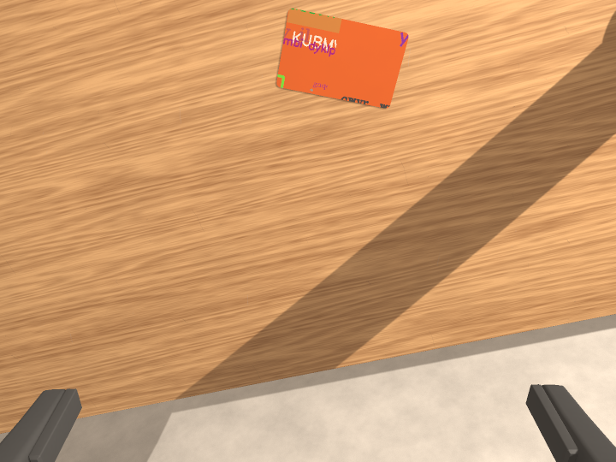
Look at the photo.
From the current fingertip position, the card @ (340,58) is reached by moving 27 mm to the right, 25 mm up and 295 mm forward.
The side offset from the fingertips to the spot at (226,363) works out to 76 mm to the left.
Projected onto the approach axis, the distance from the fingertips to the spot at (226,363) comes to 295 mm.
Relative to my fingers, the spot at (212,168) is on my left.
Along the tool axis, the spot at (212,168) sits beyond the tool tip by 295 mm.
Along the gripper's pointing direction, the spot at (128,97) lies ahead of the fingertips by 295 mm.
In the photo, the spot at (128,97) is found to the left of the gripper.
